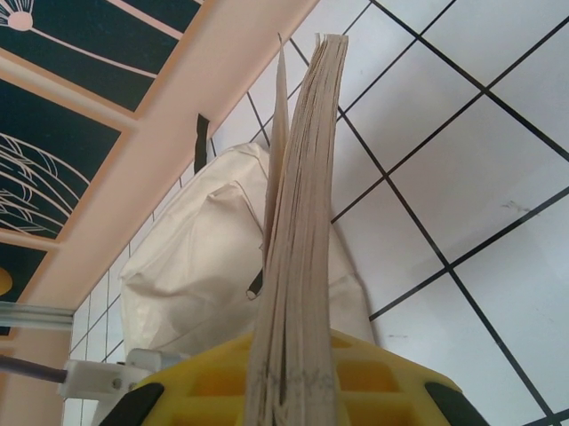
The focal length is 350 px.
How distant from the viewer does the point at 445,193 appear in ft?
0.885

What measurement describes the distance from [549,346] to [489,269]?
54mm

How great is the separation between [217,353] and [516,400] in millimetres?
211

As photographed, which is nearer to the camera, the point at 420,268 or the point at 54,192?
the point at 420,268

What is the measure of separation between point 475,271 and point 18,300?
0.970 metres

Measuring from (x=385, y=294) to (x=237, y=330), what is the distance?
0.152 meters

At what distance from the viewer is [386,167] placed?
1.038 feet

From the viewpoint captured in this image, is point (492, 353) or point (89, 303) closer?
point (492, 353)

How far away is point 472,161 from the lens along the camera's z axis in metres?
0.262

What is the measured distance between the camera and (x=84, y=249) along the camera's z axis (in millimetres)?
752

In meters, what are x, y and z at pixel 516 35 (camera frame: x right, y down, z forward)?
(0.177, -0.139, 0.265)

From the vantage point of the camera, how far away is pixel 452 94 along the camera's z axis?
0.949ft

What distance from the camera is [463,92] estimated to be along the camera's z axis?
283 millimetres

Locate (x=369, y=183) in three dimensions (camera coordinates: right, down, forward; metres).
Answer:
(0.079, -0.031, 0.325)

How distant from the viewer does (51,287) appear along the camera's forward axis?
814 millimetres

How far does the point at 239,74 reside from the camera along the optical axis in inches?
21.78

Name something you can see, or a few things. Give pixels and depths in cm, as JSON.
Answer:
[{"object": "bag", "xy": [196, 266], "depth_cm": 40.4}]

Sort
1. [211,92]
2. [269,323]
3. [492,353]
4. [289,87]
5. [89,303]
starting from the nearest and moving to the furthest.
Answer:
[269,323] < [492,353] < [289,87] < [211,92] < [89,303]
